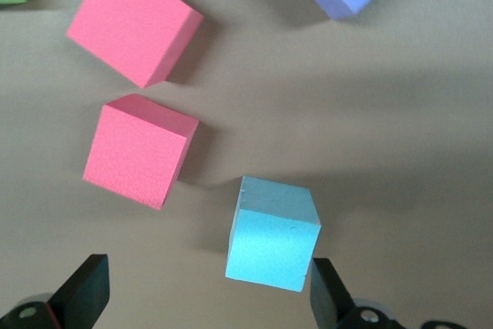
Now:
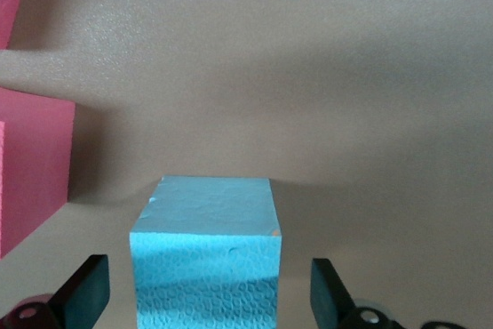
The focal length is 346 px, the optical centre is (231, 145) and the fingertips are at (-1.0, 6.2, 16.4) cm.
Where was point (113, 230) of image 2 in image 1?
[205, 203]
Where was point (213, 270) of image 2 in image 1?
[278, 237]
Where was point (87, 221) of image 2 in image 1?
[189, 195]
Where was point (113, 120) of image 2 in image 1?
[218, 133]
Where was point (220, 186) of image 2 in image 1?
[281, 188]
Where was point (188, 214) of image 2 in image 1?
[267, 204]
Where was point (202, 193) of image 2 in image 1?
[271, 191]
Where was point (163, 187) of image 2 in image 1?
[246, 183]
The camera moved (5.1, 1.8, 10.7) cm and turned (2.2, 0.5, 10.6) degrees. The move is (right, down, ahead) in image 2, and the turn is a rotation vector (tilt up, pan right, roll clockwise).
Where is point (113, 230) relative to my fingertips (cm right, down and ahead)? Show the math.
Same point in image 1: (205, 203)
Lens distortion: small
Without the rotation = (205, 203) rotated by (-2.2, -0.5, -10.6) degrees = (214, 221)
Shift in x = 214 - 113 = 101 px
Pixels from centre = 214 - 231 = -17 px
Depth = (focal length × move right - pixels from centre × move ahead) / shift = (346 × 5.1 - (-17) × 10.7) / 101 = (1764.6 - (-181.9)) / 101 = 1946.5 / 101 = 19.3 cm
Right of the camera = (x - centre x) × depth / focal length = (113 - 231) × 19.3 / 346 = -6.6 cm
Down from the camera = (y - centre y) × depth / focal length = (230 - 145) × 19.3 / 346 = 4.7 cm
Offset = (right, down, depth) - fingertips = (-6.6, 4.7, 19.3) - (-1.0, 6.2, 16.4) = (-5.6, -1.5, 2.9) cm
Would closing now pinch that exact spot? no
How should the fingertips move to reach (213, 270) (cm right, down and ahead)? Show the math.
Same point in image 1: (278, 237)
Lens distortion: small
Without the rotation = (278, 237) rotated by (-2.2, -0.5, -10.6) degrees = (293, 241)
Shift in x = 293 - 213 = 80 px
Pixels from centre = 293 - 231 = 62 px
Depth = (focal length × move right - pixels from centre × move ahead) / shift = (346 × 5.1 - 62 × 10.7) / 80 = (1764.6 - 663.4) / 80 = 1101.2 / 80 = 13.8 cm
Right of the camera = (x - centre x) × depth / focal length = (213 - 231) × 13.8 / 346 = -0.7 cm
Down from the camera = (y - centre y) × depth / focal length = (270 - 145) × 13.8 / 346 = 5.0 cm
Offset = (right, down, depth) - fingertips = (-0.7, 5.0, 13.8) - (-1.0, 6.2, 16.4) = (0.3, -1.2, -2.6) cm
Would closing now pinch that exact spot? maybe
